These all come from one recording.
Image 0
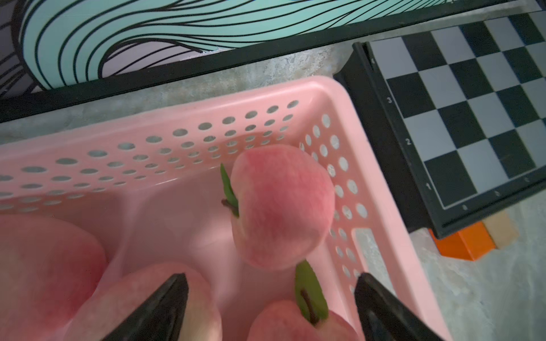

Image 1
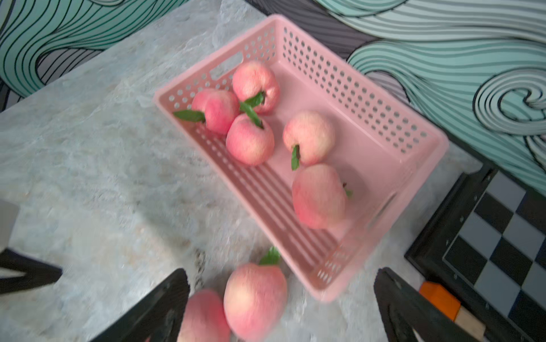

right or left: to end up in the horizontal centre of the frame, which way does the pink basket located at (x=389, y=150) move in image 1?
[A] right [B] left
B
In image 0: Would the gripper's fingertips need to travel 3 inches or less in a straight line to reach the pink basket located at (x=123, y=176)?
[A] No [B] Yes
A
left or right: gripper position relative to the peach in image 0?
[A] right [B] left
A
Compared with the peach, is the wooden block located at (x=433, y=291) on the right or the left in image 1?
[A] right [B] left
A
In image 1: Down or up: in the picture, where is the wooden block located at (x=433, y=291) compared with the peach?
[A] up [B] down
B
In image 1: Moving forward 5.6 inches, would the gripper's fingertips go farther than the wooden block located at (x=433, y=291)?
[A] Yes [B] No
A
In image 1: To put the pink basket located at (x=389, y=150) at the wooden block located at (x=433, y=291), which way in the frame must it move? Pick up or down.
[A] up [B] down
B
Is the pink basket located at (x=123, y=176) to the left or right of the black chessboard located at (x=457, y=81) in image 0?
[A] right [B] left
B
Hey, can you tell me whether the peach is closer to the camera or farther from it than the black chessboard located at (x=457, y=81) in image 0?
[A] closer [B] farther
A
